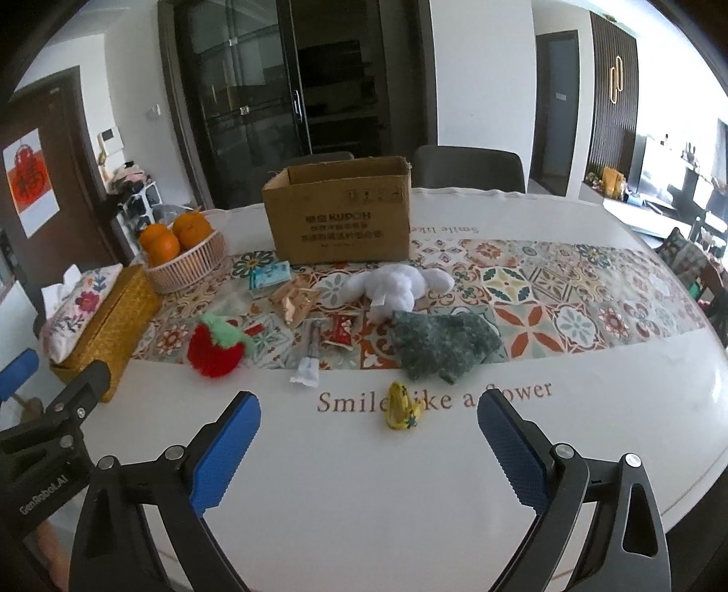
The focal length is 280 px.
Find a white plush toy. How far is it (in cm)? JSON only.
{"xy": [396, 285], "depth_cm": 33.6}
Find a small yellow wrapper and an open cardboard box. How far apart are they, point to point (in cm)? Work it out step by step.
Small yellow wrapper: pixel (401, 408), depth ≈ 27.0 cm
Open cardboard box: pixel (339, 216), depth ≈ 42.0 cm
Difference in the image plane ≈ 25.8 cm
Depth difference = 42.0 − 27.0 = 15.0 cm
Straight-line distance = √(difference in the image plane² + depth difference²) = √(25.8² + 15.0²) = 29.8 cm
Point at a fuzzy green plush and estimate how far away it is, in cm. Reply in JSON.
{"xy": [444, 342], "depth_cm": 31.0}
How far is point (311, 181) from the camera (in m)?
0.515
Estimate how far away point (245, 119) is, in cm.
129.4
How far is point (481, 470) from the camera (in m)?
0.228
